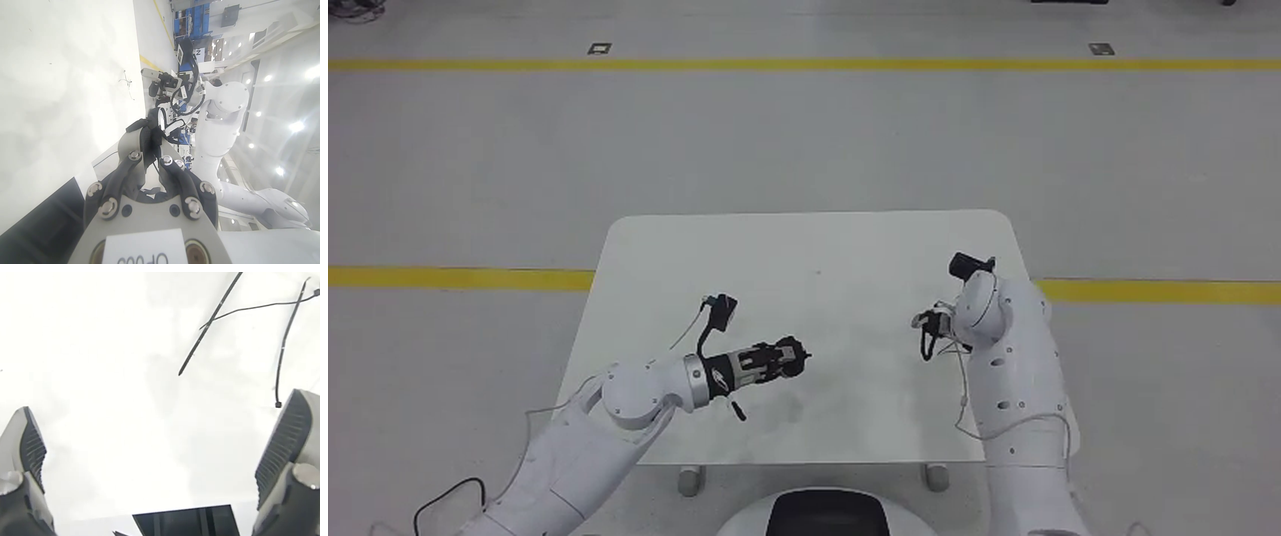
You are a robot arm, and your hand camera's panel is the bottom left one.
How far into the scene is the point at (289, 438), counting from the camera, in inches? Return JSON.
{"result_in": 3.6}
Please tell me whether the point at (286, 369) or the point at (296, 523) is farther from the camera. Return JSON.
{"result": "point at (286, 369)"}
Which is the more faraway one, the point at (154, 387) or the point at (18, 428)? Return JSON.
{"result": "point at (154, 387)"}
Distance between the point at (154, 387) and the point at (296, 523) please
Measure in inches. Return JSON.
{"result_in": 7.3}
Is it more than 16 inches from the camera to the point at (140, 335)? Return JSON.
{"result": false}
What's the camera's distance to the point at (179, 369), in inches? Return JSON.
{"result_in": 9.0}
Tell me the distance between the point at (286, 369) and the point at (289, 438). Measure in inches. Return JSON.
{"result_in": 5.5}
